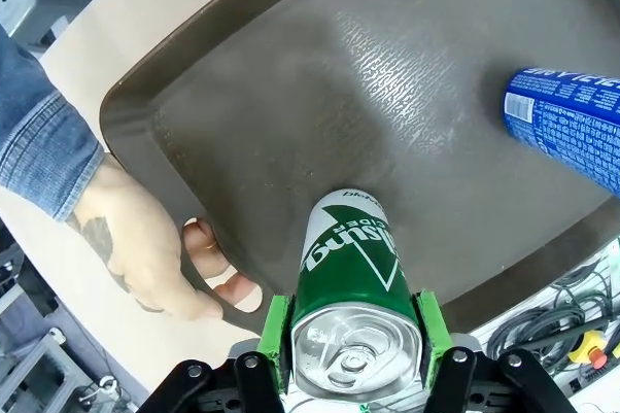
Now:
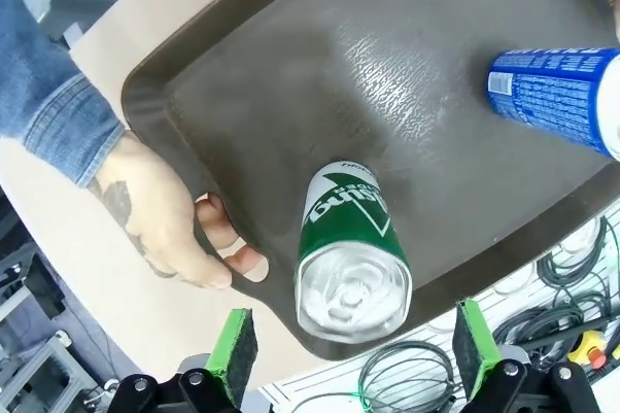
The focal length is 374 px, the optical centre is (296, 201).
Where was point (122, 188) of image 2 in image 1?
[102, 226]
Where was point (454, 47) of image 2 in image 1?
[471, 60]
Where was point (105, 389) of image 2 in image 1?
[100, 386]
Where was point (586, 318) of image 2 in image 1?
[587, 318]
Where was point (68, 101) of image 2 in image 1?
[40, 128]
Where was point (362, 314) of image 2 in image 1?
[366, 377]
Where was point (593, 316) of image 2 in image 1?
[594, 316]
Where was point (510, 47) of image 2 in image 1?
[528, 65]
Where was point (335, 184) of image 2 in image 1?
[335, 221]
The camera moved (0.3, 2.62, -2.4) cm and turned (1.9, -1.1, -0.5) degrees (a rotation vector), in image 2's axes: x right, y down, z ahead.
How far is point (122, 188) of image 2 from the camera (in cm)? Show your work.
Match in image 1: (102, 226)
Lens distortion: too large to triangulate
Depth ≈ 20.9 cm
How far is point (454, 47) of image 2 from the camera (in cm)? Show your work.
Match in image 1: (471, 60)
Lens distortion: too large to triangulate
Depth ≈ 22.2 cm
